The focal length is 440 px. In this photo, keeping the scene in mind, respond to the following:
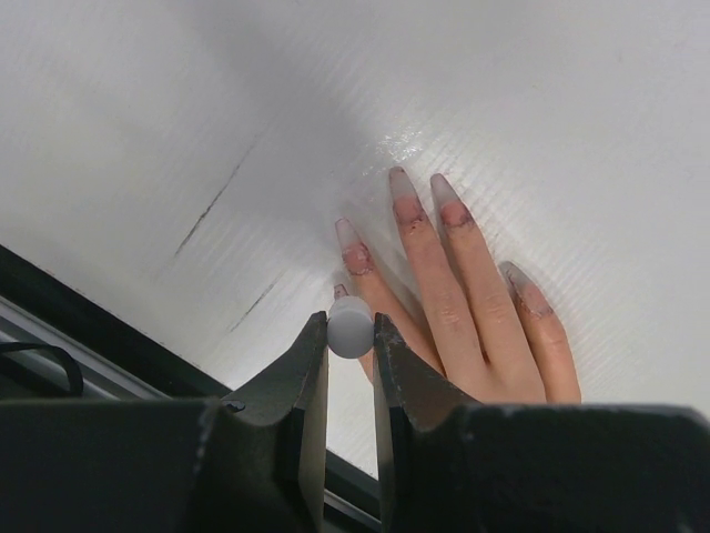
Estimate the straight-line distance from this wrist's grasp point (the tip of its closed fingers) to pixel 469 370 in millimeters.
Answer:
58

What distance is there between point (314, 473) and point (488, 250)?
12.2 cm

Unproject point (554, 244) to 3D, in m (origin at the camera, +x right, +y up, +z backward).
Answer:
(0.087, 0.013, -0.192)

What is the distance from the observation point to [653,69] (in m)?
0.167

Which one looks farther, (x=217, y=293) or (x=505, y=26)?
(x=217, y=293)

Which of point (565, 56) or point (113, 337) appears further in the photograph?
point (113, 337)

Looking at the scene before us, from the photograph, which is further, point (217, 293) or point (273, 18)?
point (217, 293)

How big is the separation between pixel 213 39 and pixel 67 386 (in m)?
0.173

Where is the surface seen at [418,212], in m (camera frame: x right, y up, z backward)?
(0.024, 0.024, -0.172)

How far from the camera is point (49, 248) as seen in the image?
0.183 m

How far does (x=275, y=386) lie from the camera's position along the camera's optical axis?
85mm

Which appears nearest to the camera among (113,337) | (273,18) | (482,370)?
(273,18)

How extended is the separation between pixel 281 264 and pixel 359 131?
65mm

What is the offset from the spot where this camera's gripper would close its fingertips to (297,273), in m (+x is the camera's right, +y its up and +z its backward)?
(-0.025, 0.017, -0.042)

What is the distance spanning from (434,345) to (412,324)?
0.042 feet

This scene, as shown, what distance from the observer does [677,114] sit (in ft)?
0.570

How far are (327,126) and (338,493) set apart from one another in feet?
0.652

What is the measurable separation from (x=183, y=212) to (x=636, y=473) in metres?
0.180

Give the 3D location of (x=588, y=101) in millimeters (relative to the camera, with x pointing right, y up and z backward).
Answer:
(91, 68, -171)

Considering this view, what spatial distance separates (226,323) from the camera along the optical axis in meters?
0.200

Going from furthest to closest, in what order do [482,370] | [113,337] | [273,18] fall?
[113,337] → [482,370] → [273,18]

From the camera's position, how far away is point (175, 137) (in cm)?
16.9

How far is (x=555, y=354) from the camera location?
0.188 m

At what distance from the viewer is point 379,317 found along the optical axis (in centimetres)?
14.0

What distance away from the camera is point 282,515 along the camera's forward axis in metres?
0.064

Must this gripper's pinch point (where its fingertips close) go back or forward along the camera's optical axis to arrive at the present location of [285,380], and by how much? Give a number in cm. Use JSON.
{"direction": "back", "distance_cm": 6.0}

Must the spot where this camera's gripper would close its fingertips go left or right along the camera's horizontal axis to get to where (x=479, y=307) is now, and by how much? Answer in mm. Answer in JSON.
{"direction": "right", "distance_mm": 51}
